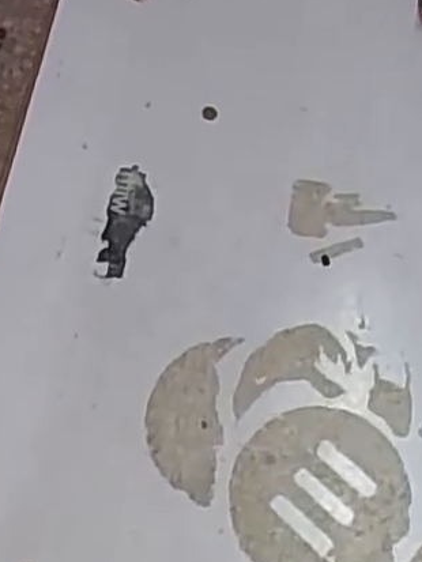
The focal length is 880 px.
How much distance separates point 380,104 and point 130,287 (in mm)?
120

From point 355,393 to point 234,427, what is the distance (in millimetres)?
41

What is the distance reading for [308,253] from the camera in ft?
1.02

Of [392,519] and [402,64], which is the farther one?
[402,64]

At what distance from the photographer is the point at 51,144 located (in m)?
0.34

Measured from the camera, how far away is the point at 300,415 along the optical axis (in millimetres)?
288

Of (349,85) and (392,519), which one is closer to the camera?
(392,519)

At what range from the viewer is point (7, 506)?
281 millimetres

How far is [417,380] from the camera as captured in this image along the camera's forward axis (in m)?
0.29

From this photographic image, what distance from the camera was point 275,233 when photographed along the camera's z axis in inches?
12.36

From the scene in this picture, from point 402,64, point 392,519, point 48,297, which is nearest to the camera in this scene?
point 392,519

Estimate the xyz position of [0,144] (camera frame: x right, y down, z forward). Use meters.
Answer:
(-0.299, -0.194, 1.252)

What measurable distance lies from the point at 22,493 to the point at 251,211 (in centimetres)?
12.1

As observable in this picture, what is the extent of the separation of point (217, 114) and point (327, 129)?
43 mm

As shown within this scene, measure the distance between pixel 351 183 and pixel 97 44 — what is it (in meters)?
0.12

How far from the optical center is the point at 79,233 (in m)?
0.32

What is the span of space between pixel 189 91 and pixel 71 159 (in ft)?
0.18

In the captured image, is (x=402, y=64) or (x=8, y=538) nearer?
(x=8, y=538)

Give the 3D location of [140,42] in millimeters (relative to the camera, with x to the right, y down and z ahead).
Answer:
(-30, -100, 363)

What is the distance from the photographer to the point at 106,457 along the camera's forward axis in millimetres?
287

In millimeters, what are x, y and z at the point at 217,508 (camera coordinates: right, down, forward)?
(2, 68, 277)

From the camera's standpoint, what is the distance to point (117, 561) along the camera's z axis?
27.3cm

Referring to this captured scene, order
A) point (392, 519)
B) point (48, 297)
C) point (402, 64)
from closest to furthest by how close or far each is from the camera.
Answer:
1. point (392, 519)
2. point (48, 297)
3. point (402, 64)
